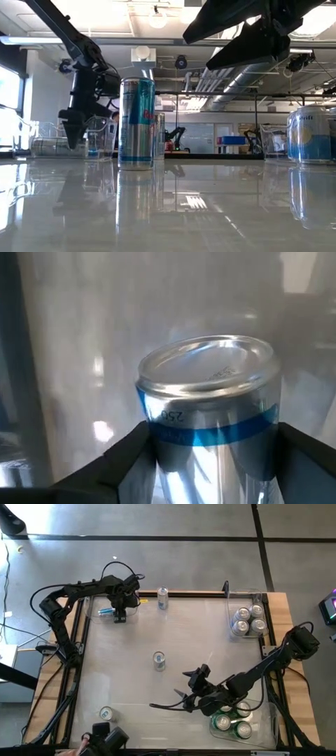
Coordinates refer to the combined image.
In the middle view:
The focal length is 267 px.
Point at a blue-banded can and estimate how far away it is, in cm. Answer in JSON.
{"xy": [209, 414], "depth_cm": 7.3}
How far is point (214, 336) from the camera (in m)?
0.109
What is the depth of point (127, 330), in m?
0.121
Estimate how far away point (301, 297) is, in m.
0.104
